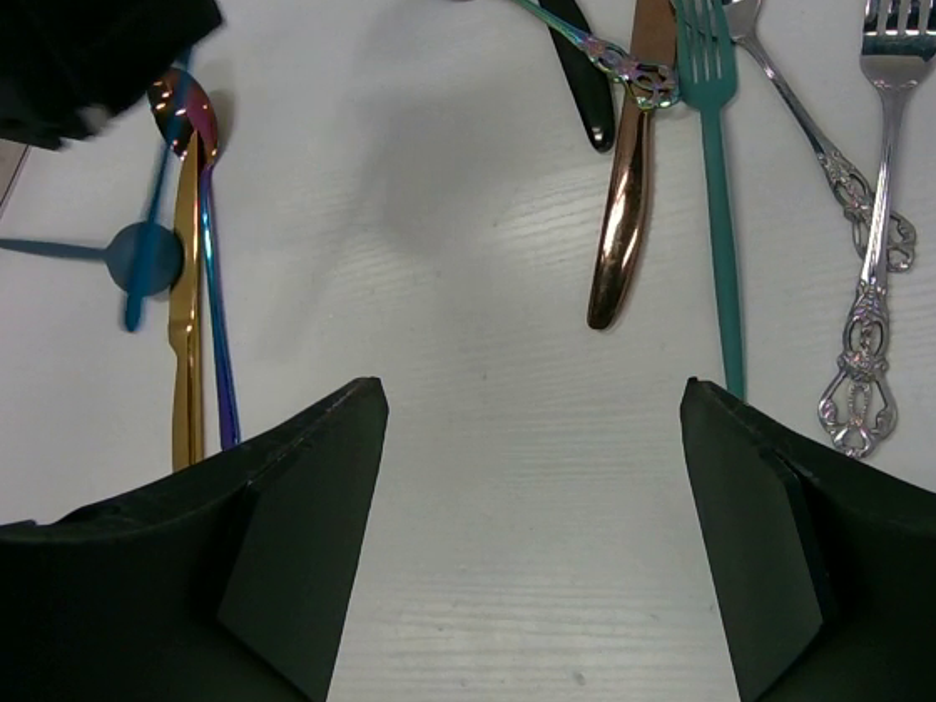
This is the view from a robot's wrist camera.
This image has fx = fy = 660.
Operator: If motion from the silver fork at (905, 15)'s position to the copper knife at (656, 24)'s position continued one more equal step, would it end up to the left or right of the copper knife at (656, 24)?
Robot: Left.
Operator: Which half, bottom or top, does the teal fork at (704, 44) occupy after the frame is given a three-quarter turn anticlockwise?
Robot: Bottom.
Operator: Which half of the frame is the worse place to drop a tool that must not touch the teal fork at (704, 44), right or left?
Robot: Right.
Operator: Which sideways nudge to the silver fork at (905, 15) is the risky one with the copper knife at (656, 24) nearby, right or left from the camera's view?
Robot: Left.
